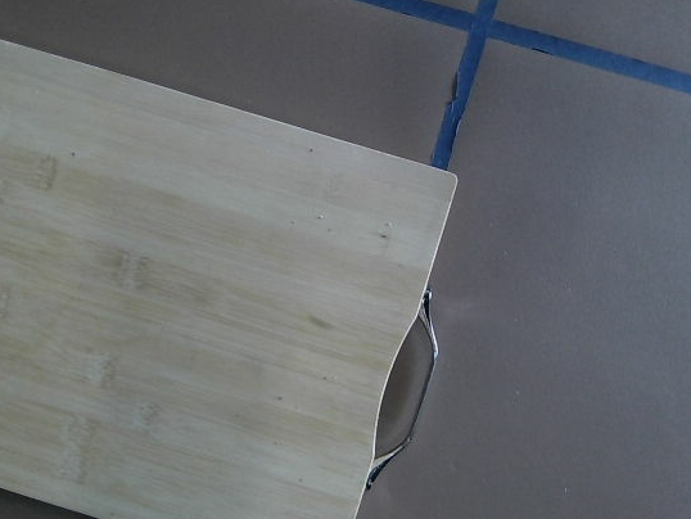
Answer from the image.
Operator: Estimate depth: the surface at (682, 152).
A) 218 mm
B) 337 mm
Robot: B
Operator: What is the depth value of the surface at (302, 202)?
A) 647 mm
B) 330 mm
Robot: B
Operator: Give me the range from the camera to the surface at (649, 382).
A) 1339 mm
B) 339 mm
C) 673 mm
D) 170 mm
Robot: B
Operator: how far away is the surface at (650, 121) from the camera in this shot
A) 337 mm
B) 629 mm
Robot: A
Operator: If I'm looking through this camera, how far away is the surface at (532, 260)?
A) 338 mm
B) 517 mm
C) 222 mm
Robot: A
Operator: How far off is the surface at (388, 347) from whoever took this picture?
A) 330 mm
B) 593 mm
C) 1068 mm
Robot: A
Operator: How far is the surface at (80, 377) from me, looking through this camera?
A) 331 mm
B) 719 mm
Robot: A
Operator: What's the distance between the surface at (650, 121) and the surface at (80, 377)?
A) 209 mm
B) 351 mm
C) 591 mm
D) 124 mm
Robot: B
